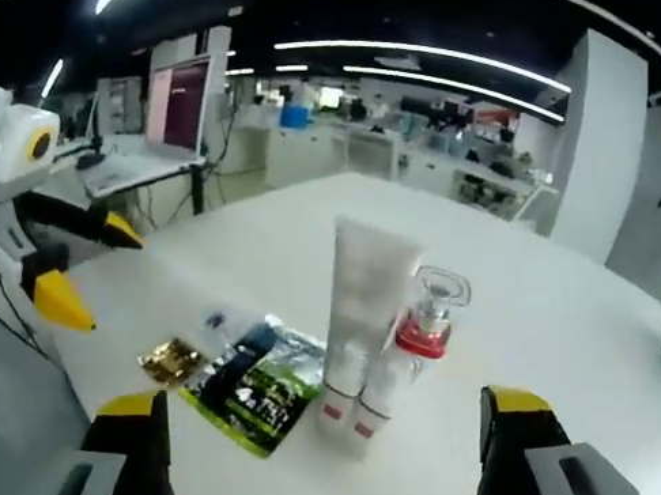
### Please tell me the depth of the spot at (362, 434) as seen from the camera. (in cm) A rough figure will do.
19 cm or so.

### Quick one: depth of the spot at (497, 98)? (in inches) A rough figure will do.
I'd say 153 in.

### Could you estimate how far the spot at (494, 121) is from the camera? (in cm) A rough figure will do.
409 cm from the camera.

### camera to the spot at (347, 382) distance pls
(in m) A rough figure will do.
It's roughly 0.18 m from the lens.

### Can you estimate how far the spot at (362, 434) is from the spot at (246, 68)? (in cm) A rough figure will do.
Looks like 586 cm.

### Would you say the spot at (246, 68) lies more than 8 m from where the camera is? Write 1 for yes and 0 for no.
0

